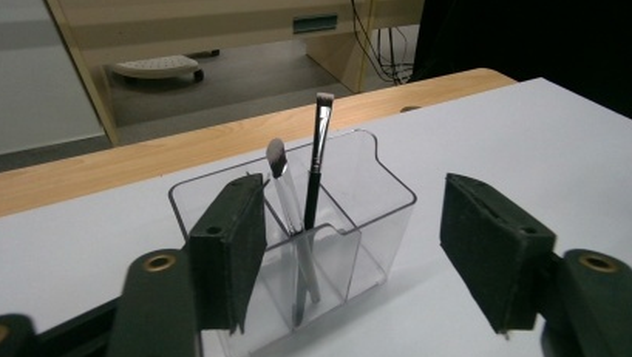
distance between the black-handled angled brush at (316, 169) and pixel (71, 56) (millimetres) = 1256
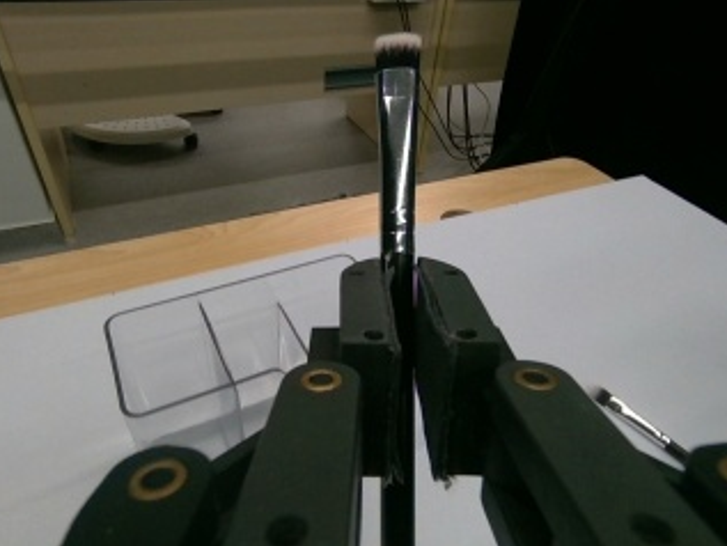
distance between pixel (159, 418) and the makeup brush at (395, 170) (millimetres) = 156
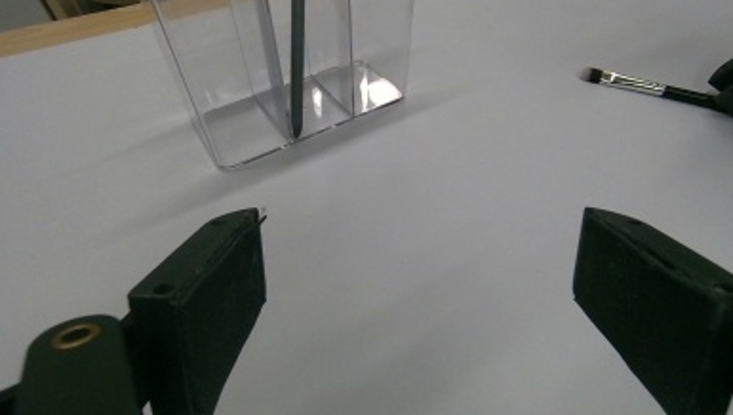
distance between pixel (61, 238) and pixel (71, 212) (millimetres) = 17
